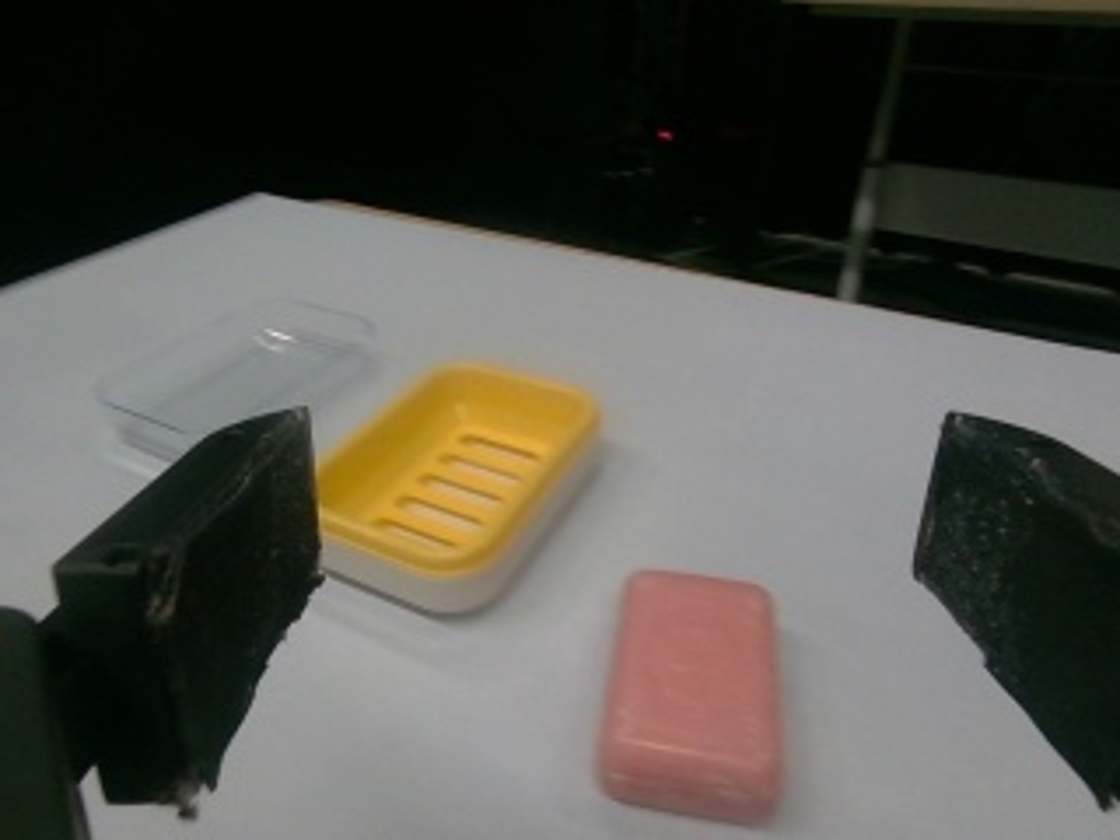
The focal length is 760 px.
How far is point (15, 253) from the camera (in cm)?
75.3
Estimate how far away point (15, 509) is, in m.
0.354
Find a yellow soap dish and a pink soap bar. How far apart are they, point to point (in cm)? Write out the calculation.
Yellow soap dish: at (453, 481), depth ≈ 34.6 cm
Pink soap bar: at (691, 691), depth ≈ 22.8 cm
Difference in the image plane ≈ 10.0 cm
Depth difference = 34.6 − 22.8 = 11.8 cm
Straight-line distance = √(difference in the image plane² + depth difference²) = √(10.0² + 11.8²) = 15.5 cm
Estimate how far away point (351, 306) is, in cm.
52.9
